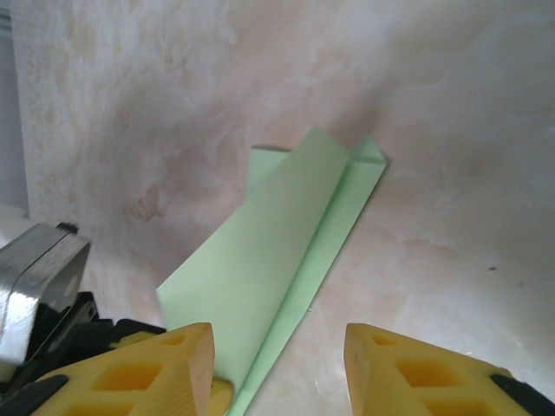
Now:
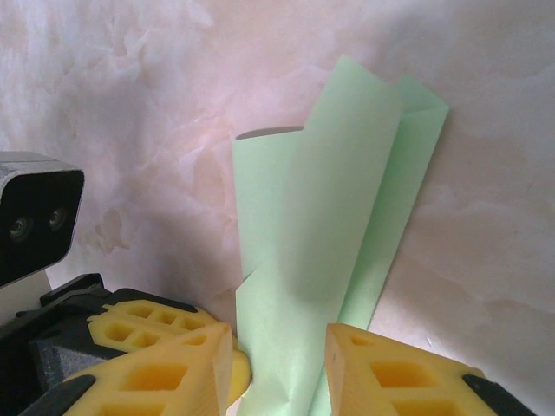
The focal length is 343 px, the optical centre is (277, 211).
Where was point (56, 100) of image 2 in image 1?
[115, 98]
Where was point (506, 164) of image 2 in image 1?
[417, 143]
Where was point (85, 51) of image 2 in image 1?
[141, 59]
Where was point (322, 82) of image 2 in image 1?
[307, 86]
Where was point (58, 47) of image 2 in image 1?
[120, 55]
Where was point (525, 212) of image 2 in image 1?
[427, 176]
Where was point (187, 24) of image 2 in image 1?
[218, 42]
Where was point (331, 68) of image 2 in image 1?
[313, 77]
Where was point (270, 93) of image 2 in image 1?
[273, 94]
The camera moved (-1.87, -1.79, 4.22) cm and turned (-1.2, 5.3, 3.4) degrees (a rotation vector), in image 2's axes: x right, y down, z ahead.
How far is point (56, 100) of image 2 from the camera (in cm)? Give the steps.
In image 1: (115, 98)
Lens distortion: small
With the camera's turn undone = (115, 98) rotated by (1.2, -5.3, -3.4) degrees = (66, 95)
Parallax in x = 66 - 56 = 10 px
Pixels from centre = 66 - 277 = -211 px
Depth = (focal length * move right - pixels from centre * move ahead) / parallax = (343 * (-1.87) - (-211) * 4.22) / 10 = (-641.41 - (-890.42)) / 10 = 249.01 / 10 = 24.9 cm
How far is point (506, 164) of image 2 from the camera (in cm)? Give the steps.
In image 1: (417, 143)
Lens distortion: small
With the camera's turn undone = (417, 143) rotated by (1.2, -5.3, -3.4) degrees = (377, 131)
Parallax in x = 377 - 506 = -129 px
Pixels from centre = 377 - 277 = 100 px
Depth = (focal length * move right - pixels from centre * move ahead) / parallax = (343 * (-1.87) - 100 * 4.22) / (-129) = (-641.41 - 422) / (-129) = -1063.41 / (-129) = 8.2 cm
